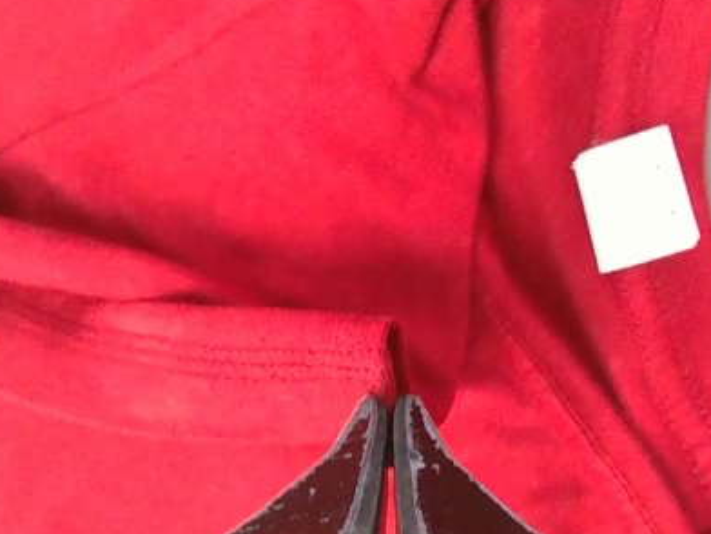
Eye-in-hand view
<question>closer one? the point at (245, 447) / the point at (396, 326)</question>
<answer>point at (396, 326)</answer>
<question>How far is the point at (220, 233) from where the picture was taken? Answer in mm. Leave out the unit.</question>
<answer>199</answer>
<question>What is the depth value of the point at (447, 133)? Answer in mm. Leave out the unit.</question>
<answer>168</answer>
